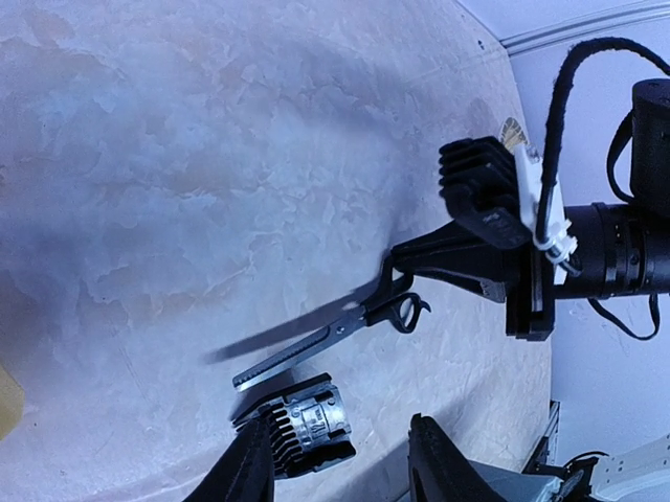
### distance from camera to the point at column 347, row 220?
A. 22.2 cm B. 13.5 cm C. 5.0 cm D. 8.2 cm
A. 22.2 cm

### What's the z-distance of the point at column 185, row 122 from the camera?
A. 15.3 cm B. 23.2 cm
A. 15.3 cm

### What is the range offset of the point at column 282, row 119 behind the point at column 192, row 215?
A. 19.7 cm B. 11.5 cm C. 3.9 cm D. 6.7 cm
C. 3.9 cm

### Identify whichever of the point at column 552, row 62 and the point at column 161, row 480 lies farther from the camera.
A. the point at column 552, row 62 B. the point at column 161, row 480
A. the point at column 552, row 62

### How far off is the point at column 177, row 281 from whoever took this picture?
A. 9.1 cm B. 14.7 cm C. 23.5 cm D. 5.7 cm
B. 14.7 cm

